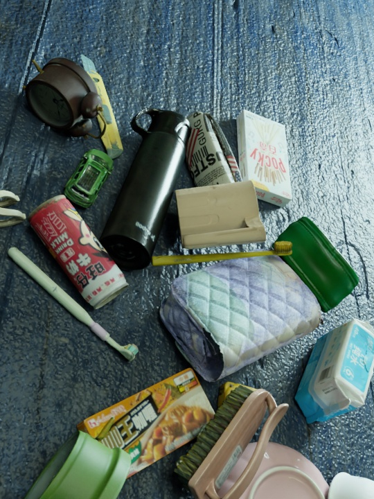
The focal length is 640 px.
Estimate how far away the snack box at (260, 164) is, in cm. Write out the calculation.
Edge pixels: (259, 115), (266, 202)
Physical span parallel to the image plane ≈ 14.1 cm
Span in the image = sqrt((266 - 259)^2 + (202 - 115)^2) = 87 px
Distance = focal length * physical span / span in the image = 640 * 14.1 / 87 = 103.7 cm
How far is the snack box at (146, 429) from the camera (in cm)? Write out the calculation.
Edge pixels: (78, 429), (194, 371)
Physical span parallel to the image plane ≈ 14.6 cm
Span in the image = sqrt((194 - 78)^2 + (429 - 371)^2) = 130 px
Distance = focal length * physical span / span in the image = 640 * 14.6 / 130 = 71.9 cm
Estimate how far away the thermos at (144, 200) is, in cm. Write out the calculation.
Edge pixels: (166, 110), (123, 270)
Physical span parallel to the image plane ≈ 21.9 cm
Span in the image = sqrt((166 - 123)^2 + (270 - 110)^2) = 166 px
Distance = focal length * physical span / span in the image = 640 * 21.9 / 166 = 84.4 cm
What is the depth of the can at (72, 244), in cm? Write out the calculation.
Edge pixels: (42, 203), (113, 299)
Physical span parallel to the image plane ≈ 14.1 cm
Span in the image = sqrt((113 - 42)^2 + (299 - 203)^2) = 119 px
Distance = focal length * physical span / span in the image = 640 * 14.1 / 119 = 75.8 cm
